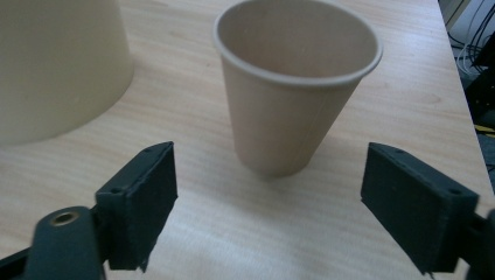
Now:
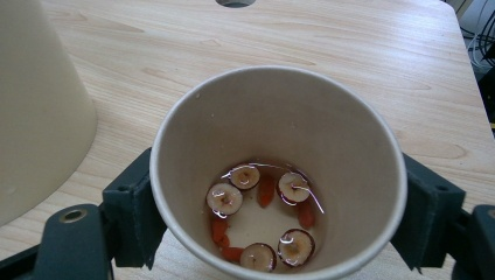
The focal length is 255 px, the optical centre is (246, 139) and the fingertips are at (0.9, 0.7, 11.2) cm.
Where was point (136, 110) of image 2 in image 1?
[165, 60]
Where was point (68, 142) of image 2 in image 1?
[115, 74]
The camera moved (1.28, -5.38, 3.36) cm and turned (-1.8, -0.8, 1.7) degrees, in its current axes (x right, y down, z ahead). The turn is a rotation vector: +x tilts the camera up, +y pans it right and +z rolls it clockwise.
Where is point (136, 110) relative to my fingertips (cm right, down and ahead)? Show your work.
In image 1: (165, 60)
Lens distortion: small
With the camera's turn undone = (165, 60) rotated by (1.8, 0.8, -1.7) degrees = (166, 54)
Parallax in y = 54 − 110 = -56 px
Pixels from centre = 54 − 139 = -85 px
Depth = (focal length × move down − pixels from centre × move ahead) ÷ parallax = (255 × (-5.38) − (-85) × 3.36) ÷ (-56) = (-1371.9 − (-285.6)) ÷ (-56) = -1086.3 ÷ (-56) = 19.4 cm
Right of the camera ≈ -8.5 cm
Down from the camera ≈ -2.3 cm
From the fingertips = (right, down, depth) − fingertips = (-8.5, -2.3, 19.4) − (0.9, 0.7, 11.2) = (-9.4, -3.0, 8.2) cm
If I closed now, would that point be between the fingertips? no
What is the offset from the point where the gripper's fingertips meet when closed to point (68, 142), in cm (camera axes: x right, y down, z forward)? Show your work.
In image 1: (115, 74)
Lens distortion: small
With the camera's turn undone = (115, 74) rotated by (1.8, 0.8, -1.7) degrees = (116, 70)
Parallax in y = 70 − 142 = -72 px
Pixels from centre = 70 − 139 = -69 px
Depth = (focal length × move down − pixels from centre × move ahead) ÷ parallax = (255 × (-5.38) − (-69) × 3.36) ÷ (-72) = (-1371.9 − (-231.84)) ÷ (-72) = -1140.06 ÷ (-72) = 15.8 cm
Right of the camera ≈ -11.2 cm
Down from the camera ≈ 0.2 cm
From the fingertips = (right, down, depth) − fingertips = (-11.2, 0.2, 15.8) − (0.9, 0.7, 11.2) = (-12.1, -0.5, 4.6) cm
If I closed now, would that point be between the fingertips? no
